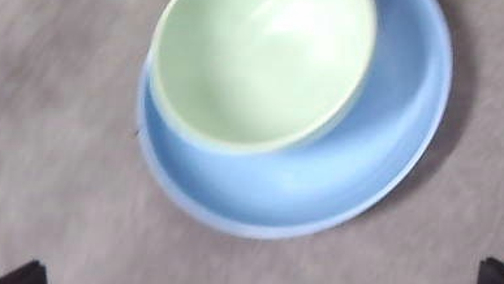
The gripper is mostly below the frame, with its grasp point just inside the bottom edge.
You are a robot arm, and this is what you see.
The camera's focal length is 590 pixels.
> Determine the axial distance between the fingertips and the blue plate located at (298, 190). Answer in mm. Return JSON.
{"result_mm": 212}
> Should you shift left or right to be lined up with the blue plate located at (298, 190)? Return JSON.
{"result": "right"}
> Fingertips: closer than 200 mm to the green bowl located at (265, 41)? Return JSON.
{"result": false}
